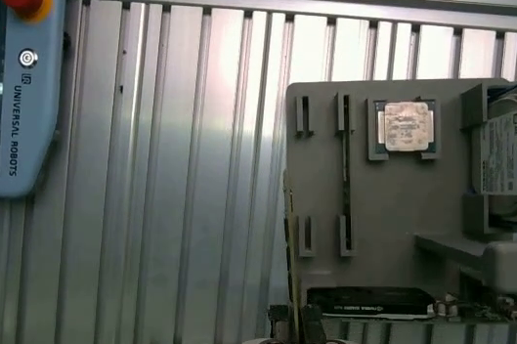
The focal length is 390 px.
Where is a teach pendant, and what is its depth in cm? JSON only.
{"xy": [8, 75], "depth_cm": 33.5}
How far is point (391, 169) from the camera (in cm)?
35.3
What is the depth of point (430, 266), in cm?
35.1
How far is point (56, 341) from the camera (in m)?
0.373
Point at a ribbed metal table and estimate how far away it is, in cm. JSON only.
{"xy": [185, 203], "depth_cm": 37.0}
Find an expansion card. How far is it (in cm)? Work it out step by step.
Location: (369, 300)
Edge pixels: (307, 301), (436, 304)
Span in the image = sqrt((436 - 307)^2 + (304 - 301)^2) = 129 px
Real span: about 9.7 cm
Depth = focal length * real span / span in the image = 390 * 9.7 / 129 = 29.3 cm
